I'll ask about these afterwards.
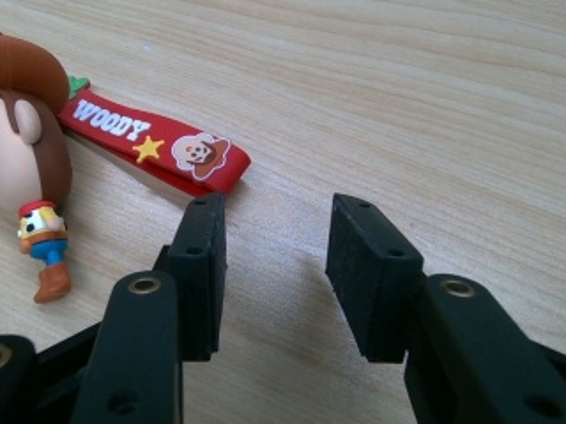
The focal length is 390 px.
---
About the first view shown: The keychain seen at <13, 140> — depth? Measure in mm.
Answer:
95
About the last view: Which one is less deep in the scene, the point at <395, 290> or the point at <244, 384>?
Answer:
point at <395, 290>
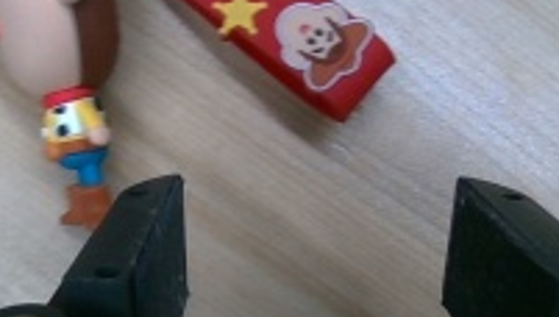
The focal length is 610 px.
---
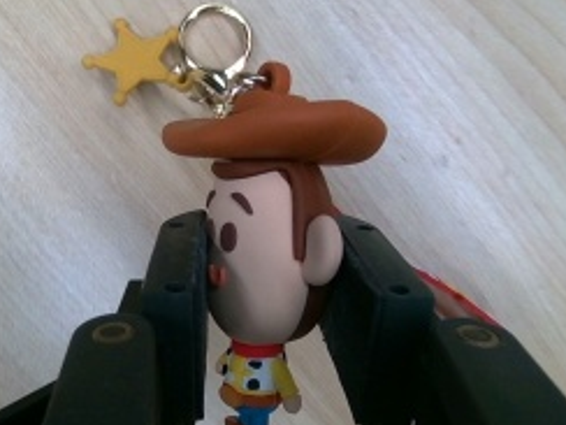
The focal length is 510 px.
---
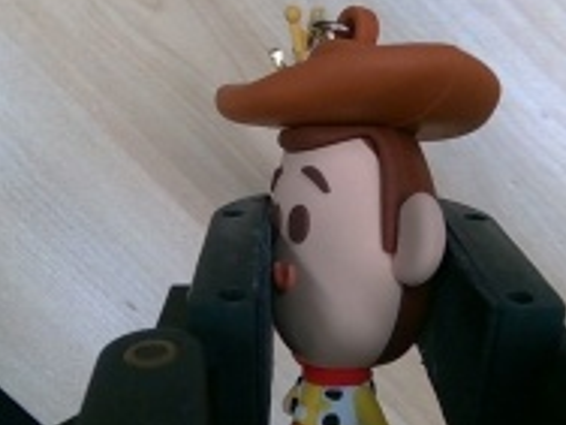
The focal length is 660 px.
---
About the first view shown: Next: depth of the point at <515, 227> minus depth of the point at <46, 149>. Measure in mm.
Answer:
32
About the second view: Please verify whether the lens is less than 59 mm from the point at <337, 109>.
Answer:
Nope
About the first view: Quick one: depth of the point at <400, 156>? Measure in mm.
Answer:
140
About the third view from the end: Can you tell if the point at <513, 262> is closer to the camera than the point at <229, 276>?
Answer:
Yep
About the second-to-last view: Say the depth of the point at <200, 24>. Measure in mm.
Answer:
158
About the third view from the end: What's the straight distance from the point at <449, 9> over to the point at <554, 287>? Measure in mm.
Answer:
80
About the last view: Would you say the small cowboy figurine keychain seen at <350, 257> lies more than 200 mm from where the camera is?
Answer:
Nope
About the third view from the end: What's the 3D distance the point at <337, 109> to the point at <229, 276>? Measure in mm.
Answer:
40
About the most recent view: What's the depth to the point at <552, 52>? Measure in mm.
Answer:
234
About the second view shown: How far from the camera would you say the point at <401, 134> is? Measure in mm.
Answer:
130
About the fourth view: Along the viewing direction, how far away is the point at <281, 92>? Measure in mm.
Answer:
89
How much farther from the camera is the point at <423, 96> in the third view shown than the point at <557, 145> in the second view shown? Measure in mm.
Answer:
42
